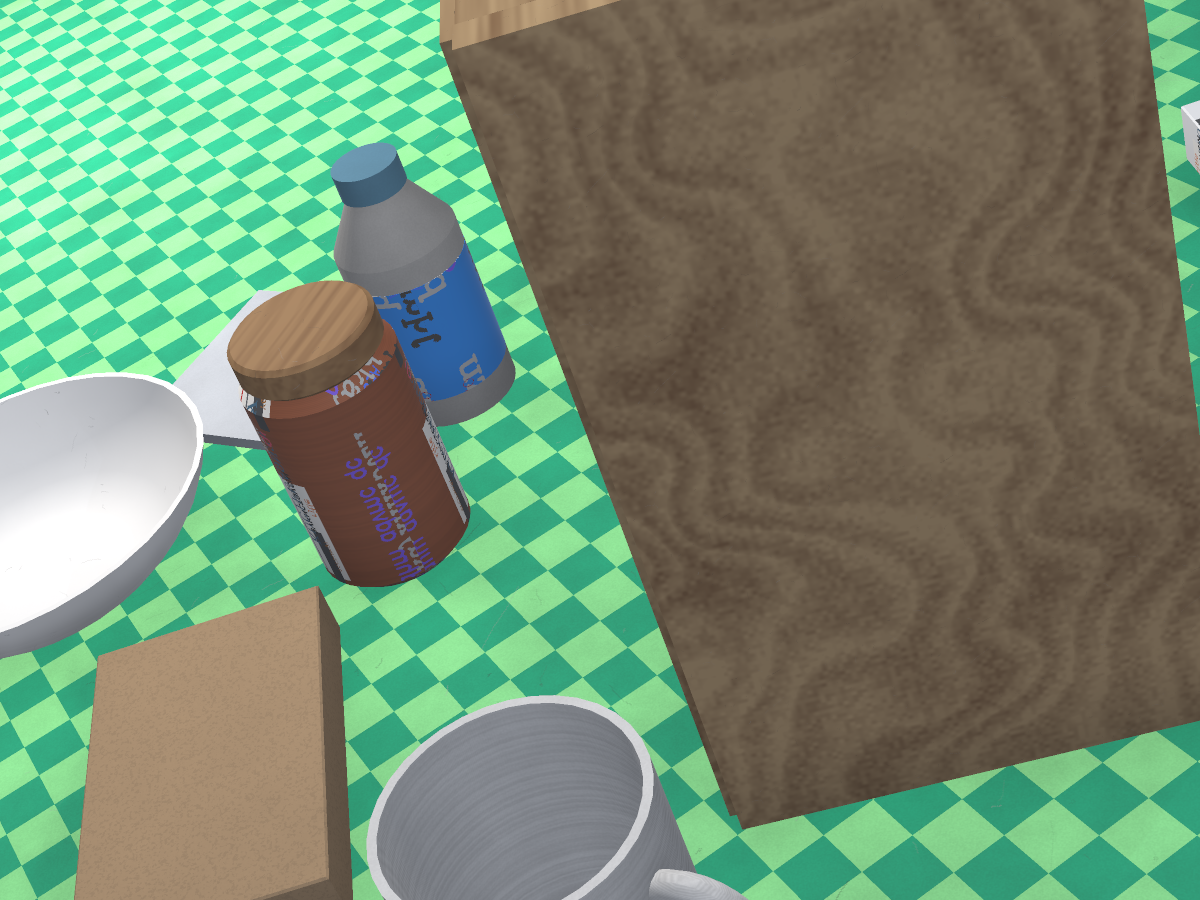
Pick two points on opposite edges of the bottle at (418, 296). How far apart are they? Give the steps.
Actual size ~ 13.2 cm
Edge pixels: (358, 148), (469, 419)
Size in pixels = sqrt((469 - 358)**2 + (419 - 148)**2) = 293 px
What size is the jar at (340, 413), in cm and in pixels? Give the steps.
Actual size ~ 12.8 cm
Edge pixels: (281, 293), (421, 574)
Size in pixels = sqrt((421 - 281)**2 + (574 - 293)**2) = 314 px
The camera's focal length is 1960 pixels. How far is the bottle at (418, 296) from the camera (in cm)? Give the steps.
Depth = focal length * actual size / size in pixels = 1960 * 13.2 / 293 = 88.3 cm
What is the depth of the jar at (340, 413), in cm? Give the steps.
Depth = focal length * actual size / size in pixels = 1960 * 12.8 / 314 = 79.9 cm
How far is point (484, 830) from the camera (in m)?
0.599
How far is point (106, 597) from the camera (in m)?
0.809
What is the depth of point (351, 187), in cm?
82.9
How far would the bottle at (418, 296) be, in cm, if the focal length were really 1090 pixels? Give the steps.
Depth = focal length * actual size / size in pixels = 1090 * 13.2 / 293 = 49.1 cm
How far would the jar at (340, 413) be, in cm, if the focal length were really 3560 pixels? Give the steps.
Depth = focal length * actual size / size in pixels = 3560 * 12.8 / 314 = 145.1 cm
